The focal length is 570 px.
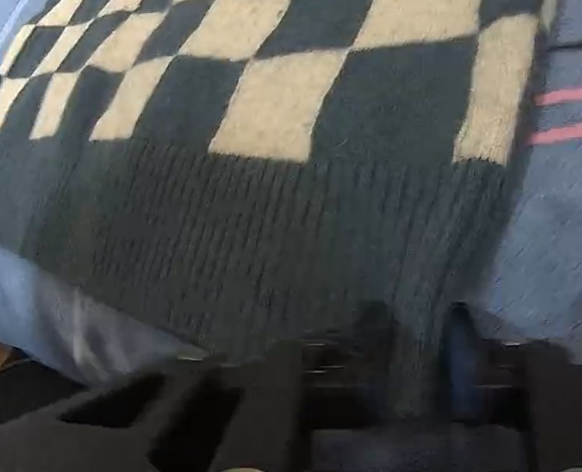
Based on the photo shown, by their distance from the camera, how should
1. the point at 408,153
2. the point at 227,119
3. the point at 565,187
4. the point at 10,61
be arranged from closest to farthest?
1. the point at 565,187
2. the point at 408,153
3. the point at 227,119
4. the point at 10,61

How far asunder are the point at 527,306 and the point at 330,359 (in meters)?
0.06

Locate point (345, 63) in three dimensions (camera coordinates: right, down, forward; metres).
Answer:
(0.018, -0.059, 0.194)

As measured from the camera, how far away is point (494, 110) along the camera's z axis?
0.498ft

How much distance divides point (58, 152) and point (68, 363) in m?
0.11

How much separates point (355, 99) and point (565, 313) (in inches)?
3.77

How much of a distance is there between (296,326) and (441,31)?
0.10 m

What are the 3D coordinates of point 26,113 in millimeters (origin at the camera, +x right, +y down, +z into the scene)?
(-179, -74, 353)

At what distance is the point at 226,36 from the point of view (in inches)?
9.65

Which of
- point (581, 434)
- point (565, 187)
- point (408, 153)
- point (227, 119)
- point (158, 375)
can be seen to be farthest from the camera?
point (227, 119)

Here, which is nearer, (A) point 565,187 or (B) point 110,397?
(B) point 110,397

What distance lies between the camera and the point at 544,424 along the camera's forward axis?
0.07m

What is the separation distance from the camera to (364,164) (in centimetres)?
17.0

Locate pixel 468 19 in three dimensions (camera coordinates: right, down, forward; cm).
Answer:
(5.6, -7.0, 17.1)

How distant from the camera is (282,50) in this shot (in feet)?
0.72

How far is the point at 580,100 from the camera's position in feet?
0.47

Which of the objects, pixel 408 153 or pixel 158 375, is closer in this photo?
pixel 158 375

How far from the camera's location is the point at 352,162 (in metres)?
0.17

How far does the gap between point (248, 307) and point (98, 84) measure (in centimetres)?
18.7

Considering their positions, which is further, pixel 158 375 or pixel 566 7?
pixel 566 7

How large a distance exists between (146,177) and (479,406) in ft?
0.58

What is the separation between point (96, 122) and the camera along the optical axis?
284mm

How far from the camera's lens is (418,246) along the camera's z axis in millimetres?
150
